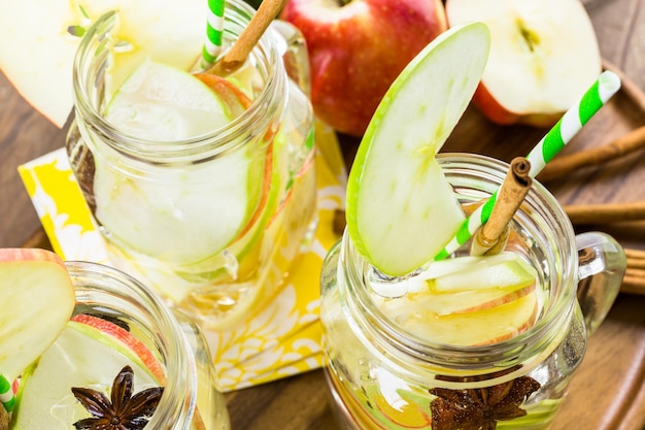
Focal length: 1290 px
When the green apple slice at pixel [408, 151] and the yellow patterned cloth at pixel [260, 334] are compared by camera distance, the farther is the yellow patterned cloth.
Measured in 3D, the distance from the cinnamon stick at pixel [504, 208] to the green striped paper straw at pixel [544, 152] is 2.4 cm.
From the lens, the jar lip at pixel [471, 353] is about 37.2 cm away.
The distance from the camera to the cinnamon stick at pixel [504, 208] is 36.7 cm.
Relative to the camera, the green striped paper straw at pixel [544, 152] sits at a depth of 37.8 cm.
